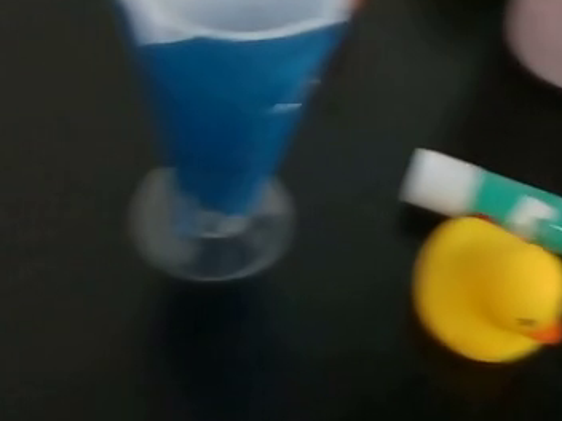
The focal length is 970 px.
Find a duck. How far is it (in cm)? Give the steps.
Position in the image: (492, 294)
Opposite edges: (463, 354), (521, 238)
Apparent size = sqrt((521 - 463)**2 + (354 - 238)**2) = 130 px
True size ~ 4.3 cm
Distance = focal length * true size / apparent size = 970 * 4.3 / 130 = 32.1 cm
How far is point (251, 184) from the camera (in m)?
0.293
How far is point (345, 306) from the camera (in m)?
0.330
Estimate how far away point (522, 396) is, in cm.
32.5
